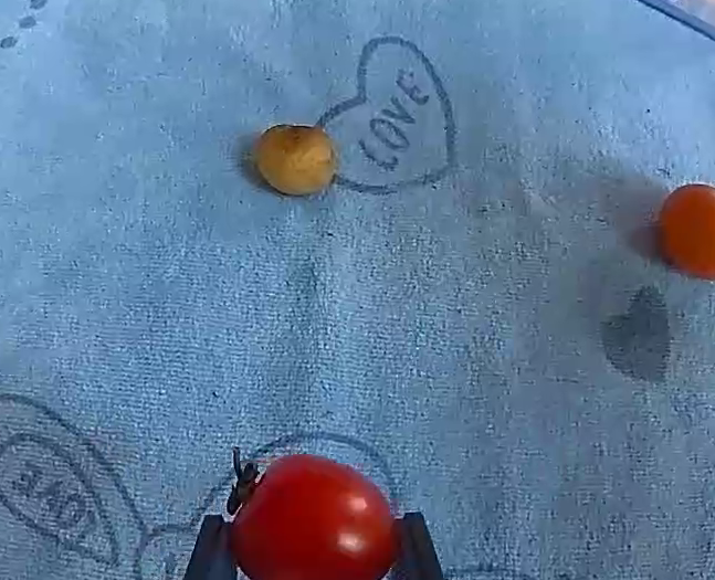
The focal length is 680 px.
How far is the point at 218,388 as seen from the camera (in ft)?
0.687

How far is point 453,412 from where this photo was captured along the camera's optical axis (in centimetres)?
21.7

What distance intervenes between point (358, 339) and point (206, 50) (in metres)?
0.141

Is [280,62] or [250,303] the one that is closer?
[250,303]

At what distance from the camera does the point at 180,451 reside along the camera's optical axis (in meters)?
0.199

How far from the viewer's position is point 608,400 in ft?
0.740

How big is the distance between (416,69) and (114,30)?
0.429ft

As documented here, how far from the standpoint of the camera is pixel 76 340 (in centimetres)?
21.0

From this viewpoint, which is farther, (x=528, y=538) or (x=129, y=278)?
(x=129, y=278)

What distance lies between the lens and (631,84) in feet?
0.965

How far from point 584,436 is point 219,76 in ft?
0.640

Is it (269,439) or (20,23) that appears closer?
(269,439)

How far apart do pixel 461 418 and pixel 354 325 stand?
4.7cm

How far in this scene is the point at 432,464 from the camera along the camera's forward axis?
208mm

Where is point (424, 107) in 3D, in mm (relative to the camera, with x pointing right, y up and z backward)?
(28, 75, -271)

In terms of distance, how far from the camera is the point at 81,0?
0.273m

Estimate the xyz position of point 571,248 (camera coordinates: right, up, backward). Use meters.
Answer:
(0.082, 0.017, -0.251)

